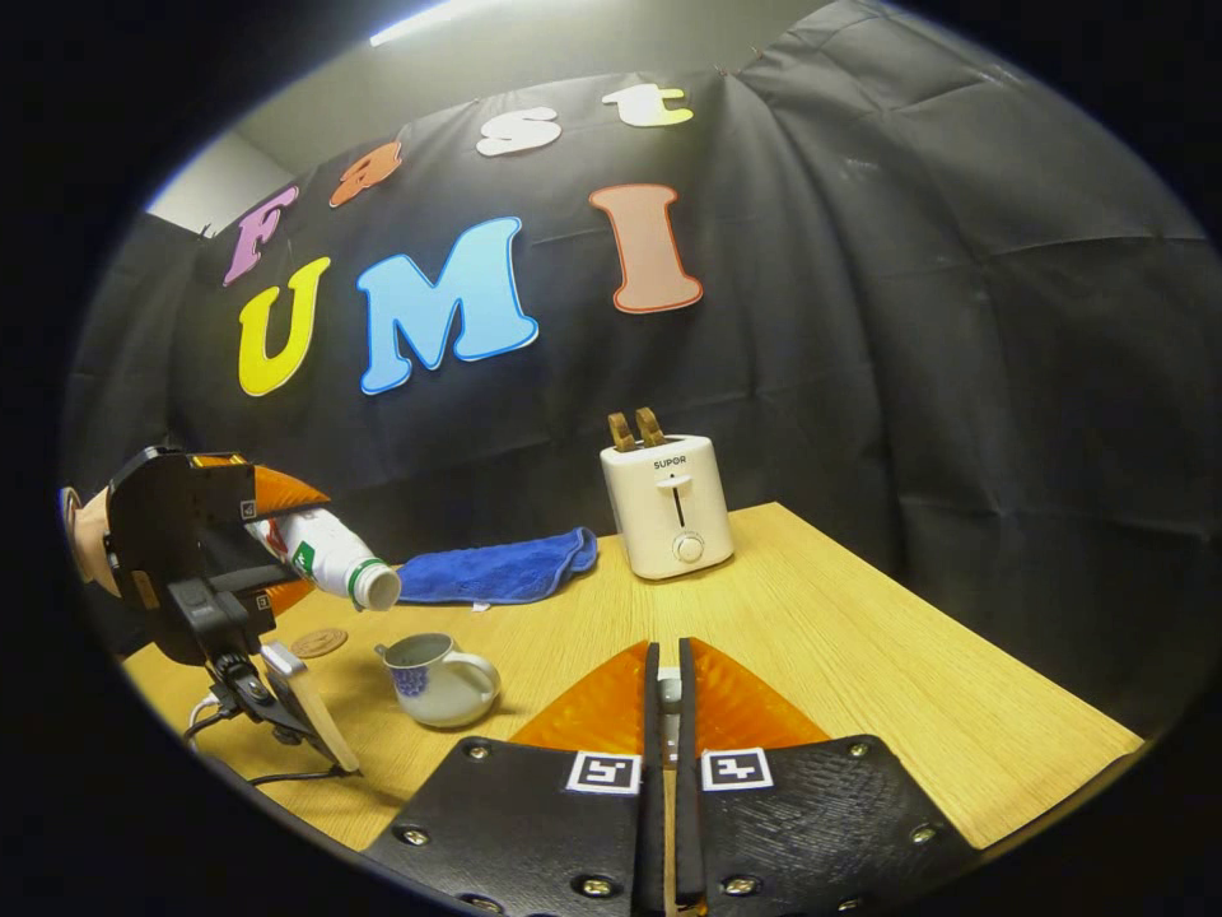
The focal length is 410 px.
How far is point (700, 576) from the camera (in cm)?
44.2
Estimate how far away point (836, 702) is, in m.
0.184
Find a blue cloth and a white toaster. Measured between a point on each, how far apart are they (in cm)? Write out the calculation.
Blue cloth: at (495, 569), depth ≈ 47.7 cm
White toaster: at (670, 503), depth ≈ 43.8 cm
Difference in the image plane ≈ 24.3 cm
Depth difference = 47.7 − 43.8 = 3.9 cm
Total distance = √(difference in the image plane² + depth difference²) = √(24.3² + 3.9²) = 24.6 cm
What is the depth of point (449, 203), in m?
0.585
